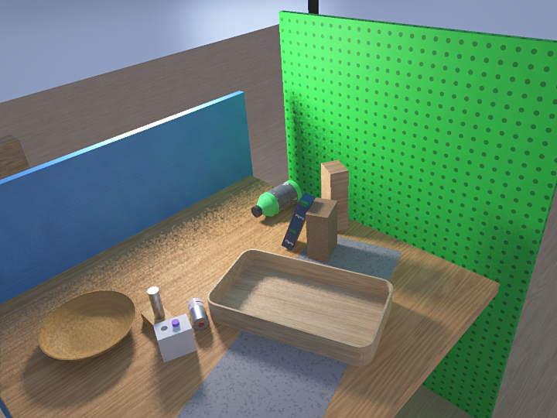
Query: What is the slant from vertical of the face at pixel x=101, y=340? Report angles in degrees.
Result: About 90°
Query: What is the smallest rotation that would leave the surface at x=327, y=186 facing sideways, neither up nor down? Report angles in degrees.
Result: About 0°
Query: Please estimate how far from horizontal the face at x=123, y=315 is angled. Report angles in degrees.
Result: About 33°
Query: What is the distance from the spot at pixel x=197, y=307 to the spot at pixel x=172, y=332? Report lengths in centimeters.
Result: About 10 cm
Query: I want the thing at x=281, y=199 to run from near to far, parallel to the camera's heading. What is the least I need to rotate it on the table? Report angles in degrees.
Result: About 48°
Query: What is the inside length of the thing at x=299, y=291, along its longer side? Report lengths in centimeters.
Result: About 33 cm
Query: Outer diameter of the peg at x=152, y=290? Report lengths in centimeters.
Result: About 2 cm
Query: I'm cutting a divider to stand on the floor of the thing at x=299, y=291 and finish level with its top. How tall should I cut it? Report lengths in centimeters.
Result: About 5 cm
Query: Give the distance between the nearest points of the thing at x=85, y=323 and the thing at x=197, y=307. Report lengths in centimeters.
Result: About 10 cm
